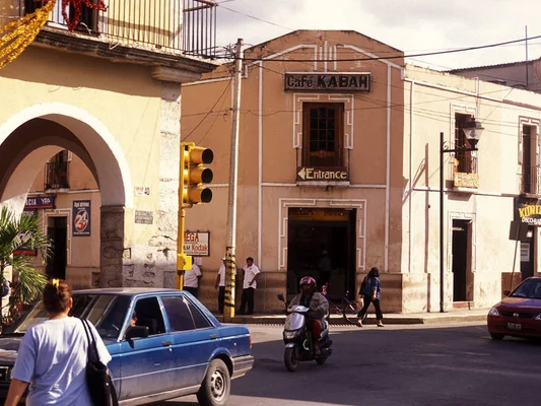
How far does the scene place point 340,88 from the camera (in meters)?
30.1

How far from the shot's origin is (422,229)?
31149mm

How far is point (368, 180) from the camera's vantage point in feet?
99.5

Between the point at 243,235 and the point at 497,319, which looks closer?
the point at 497,319

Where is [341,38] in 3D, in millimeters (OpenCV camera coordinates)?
(2282, -5296, 30382)

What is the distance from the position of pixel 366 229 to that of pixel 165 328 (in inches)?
795

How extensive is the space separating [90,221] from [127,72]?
16.5m

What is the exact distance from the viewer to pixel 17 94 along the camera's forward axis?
14.6 m

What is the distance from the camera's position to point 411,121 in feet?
101

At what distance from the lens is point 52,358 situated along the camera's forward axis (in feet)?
19.8

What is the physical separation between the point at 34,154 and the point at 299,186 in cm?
1285

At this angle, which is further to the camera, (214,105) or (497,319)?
(214,105)

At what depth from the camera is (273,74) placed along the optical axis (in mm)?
30095

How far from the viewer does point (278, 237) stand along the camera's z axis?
2997 cm

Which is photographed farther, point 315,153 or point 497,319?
point 315,153

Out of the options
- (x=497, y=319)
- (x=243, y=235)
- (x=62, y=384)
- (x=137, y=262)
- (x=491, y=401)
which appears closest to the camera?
(x=62, y=384)

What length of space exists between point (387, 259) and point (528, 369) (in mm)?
14316

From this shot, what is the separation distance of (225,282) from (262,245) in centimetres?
379

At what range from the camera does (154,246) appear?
1660cm

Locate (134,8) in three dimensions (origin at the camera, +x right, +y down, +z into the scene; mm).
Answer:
(-2343, -3349, 16340)

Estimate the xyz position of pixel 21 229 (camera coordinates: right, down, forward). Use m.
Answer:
(-3.68, 0.40, 14.05)

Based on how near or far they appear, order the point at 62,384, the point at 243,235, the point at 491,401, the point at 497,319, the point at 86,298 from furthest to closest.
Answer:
the point at 243,235 → the point at 497,319 → the point at 491,401 → the point at 86,298 → the point at 62,384

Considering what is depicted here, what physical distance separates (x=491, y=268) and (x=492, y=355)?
639 inches
